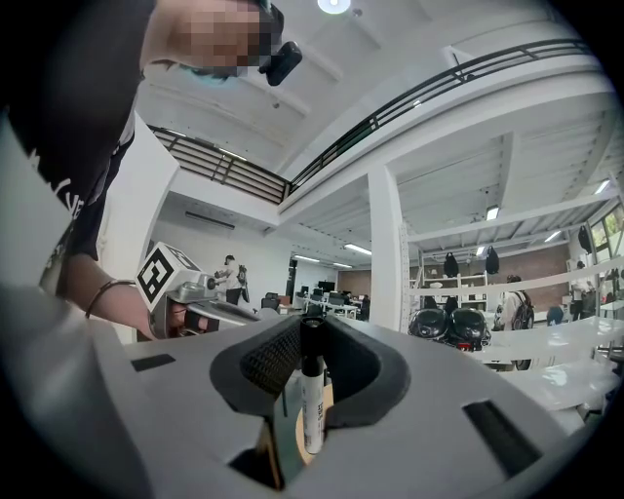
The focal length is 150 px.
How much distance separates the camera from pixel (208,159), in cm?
It's 260.5 centimetres away.
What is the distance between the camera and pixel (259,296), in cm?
Somewhere near 402.1 centimetres.
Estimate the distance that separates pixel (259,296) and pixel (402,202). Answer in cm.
Around 415.9 centimetres.
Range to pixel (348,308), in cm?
Depth: 456.4 centimetres.
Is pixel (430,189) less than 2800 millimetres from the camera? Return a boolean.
True
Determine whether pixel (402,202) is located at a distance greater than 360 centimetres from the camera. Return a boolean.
False
